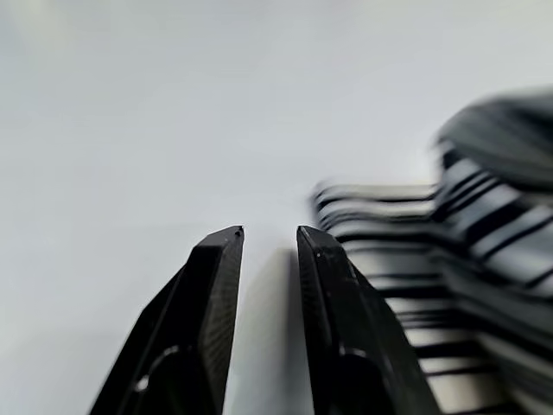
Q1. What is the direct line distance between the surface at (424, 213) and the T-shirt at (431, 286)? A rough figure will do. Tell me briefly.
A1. Around 3 centimetres.

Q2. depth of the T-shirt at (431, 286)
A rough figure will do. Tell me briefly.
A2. I'd say 9 centimetres.

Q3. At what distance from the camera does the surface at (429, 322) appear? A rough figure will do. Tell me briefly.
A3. Roughly 9 centimetres.

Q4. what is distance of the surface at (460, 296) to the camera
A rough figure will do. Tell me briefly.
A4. 9 centimetres or so.

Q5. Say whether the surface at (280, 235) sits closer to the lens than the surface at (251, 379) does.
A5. No

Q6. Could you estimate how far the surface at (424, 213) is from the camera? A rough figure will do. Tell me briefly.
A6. It's about 11 centimetres away.

